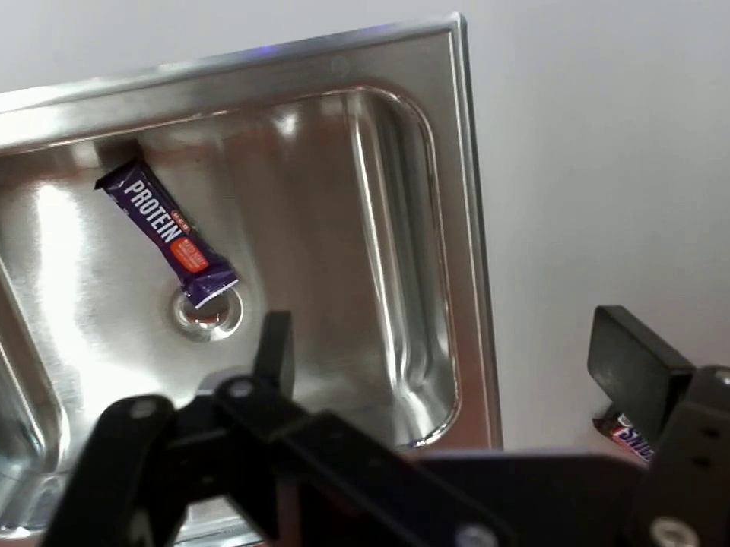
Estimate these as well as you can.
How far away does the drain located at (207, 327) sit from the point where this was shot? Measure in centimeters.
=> approx. 53 cm
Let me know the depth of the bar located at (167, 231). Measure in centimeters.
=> approx. 47 cm
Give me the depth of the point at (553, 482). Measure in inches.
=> approx. 4 in
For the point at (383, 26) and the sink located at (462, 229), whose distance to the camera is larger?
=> the sink located at (462, 229)
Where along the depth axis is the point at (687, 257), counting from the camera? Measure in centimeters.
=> approx. 46 cm
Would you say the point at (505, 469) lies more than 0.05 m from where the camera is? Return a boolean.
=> true
